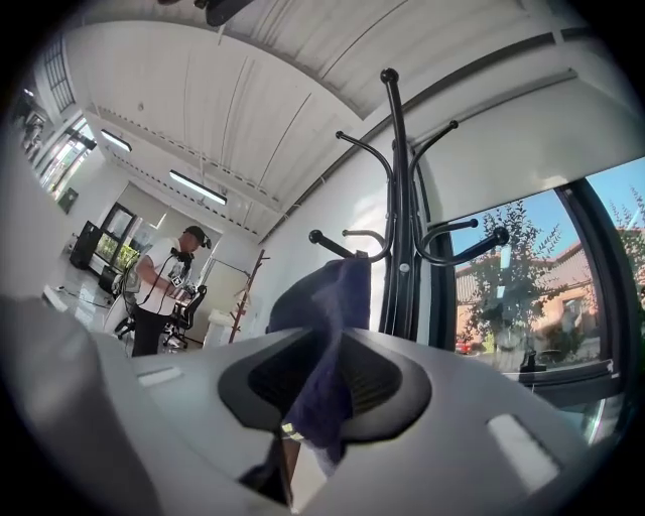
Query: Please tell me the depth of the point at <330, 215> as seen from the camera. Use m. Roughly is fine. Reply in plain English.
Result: Estimated at 1.1m.
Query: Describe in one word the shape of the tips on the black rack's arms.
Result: round
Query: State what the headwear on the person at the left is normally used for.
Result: A cap is normally worn to shade the face and cover the head.
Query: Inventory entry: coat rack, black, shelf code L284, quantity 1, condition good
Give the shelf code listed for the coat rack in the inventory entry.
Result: L284
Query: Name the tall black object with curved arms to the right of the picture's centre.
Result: a coat rack
